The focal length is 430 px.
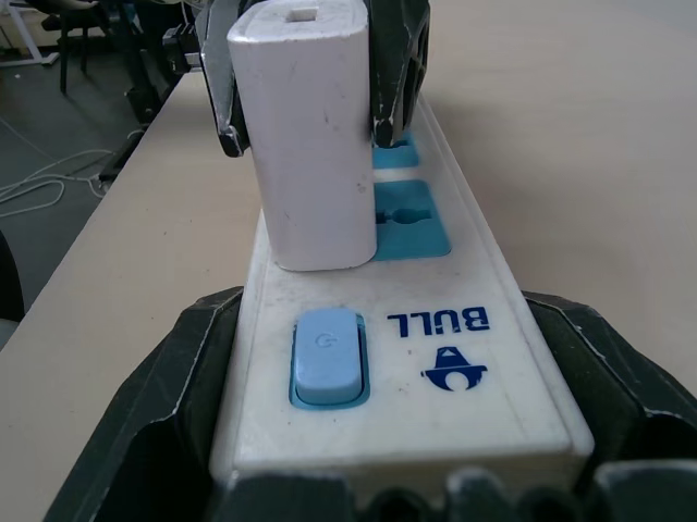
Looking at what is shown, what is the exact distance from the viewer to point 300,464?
60 mm

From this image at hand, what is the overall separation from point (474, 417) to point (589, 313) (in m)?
0.030

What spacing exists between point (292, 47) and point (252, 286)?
4.6 cm

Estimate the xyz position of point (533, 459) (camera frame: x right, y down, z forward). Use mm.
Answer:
(27, 28, 60)

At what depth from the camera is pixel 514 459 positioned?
0.060 m

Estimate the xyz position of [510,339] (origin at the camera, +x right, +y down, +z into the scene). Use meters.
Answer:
(0.028, 0.013, 0.073)

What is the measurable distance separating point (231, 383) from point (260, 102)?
0.154 ft

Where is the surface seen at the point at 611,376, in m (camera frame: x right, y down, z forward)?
(0.039, 0.017, 0.062)

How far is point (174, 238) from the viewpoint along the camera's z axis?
181mm

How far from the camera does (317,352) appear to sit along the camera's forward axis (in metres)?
0.070

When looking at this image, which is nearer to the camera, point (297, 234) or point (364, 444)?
point (364, 444)

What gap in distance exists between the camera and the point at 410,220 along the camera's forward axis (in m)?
0.108

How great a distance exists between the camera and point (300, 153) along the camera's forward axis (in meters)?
0.076

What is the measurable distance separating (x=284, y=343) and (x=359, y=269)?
0.078ft

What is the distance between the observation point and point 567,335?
72 millimetres

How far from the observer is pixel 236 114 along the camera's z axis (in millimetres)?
76

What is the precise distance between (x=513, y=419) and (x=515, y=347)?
0.51 inches

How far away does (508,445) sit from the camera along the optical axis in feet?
0.198

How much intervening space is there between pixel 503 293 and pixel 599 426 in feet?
0.089

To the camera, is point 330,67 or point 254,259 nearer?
point 330,67
